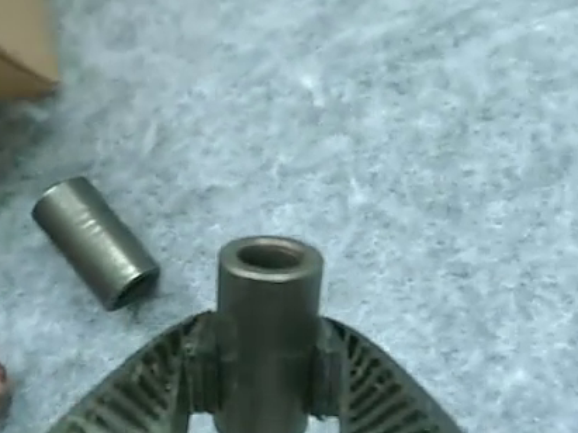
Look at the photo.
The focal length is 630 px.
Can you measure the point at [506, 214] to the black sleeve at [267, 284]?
8.6 centimeters

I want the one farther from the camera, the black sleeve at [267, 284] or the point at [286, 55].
the point at [286, 55]

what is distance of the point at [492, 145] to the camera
16.6 centimeters

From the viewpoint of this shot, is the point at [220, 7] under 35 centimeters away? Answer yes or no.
yes

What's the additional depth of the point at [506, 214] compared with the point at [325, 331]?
4.4 centimeters

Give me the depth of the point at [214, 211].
17.5 centimeters

